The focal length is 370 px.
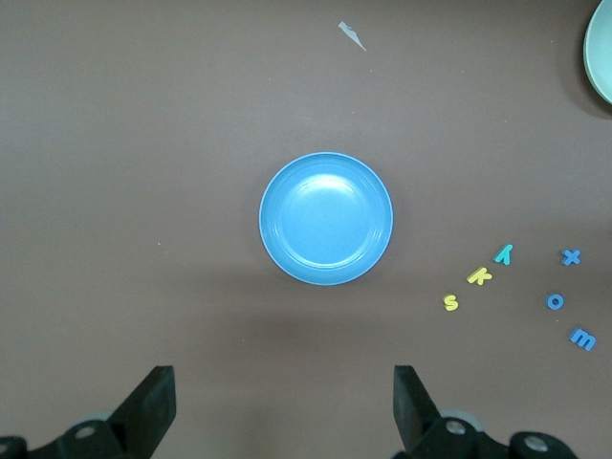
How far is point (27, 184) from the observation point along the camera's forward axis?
1.856 feet

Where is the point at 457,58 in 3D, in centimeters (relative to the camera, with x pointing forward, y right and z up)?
(54.7, 22.1, 26.0)

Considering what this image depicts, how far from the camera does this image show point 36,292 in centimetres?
58.5

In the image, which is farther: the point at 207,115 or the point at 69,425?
the point at 69,425

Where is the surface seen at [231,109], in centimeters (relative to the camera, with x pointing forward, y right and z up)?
(55.4, -11.5, 18.6)

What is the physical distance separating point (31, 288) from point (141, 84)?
365 mm

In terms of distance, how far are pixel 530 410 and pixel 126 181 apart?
747mm

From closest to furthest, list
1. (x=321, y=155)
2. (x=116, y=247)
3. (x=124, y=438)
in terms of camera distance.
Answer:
(x=124, y=438) → (x=321, y=155) → (x=116, y=247)

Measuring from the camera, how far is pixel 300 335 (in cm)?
59.2

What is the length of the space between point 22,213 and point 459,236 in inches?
26.80

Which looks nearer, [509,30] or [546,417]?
[509,30]

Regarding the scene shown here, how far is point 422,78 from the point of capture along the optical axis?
54.9 centimetres

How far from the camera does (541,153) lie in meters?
0.562

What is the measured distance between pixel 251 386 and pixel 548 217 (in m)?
0.542

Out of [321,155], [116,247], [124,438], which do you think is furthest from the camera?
[116,247]

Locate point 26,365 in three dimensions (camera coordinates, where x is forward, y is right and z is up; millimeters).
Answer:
(597, -460, -215)

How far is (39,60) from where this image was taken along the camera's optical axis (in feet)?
1.790

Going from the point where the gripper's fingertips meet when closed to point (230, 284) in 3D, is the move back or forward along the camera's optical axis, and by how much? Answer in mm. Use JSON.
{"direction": "forward", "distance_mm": 419}

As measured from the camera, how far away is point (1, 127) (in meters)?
0.556

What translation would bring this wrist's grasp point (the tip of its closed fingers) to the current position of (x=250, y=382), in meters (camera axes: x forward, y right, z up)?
(0.437, -0.086, -0.179)

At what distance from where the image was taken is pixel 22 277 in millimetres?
582

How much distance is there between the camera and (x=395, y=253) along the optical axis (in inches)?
22.78

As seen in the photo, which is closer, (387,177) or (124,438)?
(124,438)

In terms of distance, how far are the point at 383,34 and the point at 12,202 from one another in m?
0.620

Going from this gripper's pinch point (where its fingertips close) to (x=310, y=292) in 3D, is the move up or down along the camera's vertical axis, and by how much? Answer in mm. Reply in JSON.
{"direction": "down", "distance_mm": 30}

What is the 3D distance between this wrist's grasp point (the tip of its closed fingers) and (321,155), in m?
0.415

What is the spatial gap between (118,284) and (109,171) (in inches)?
6.95
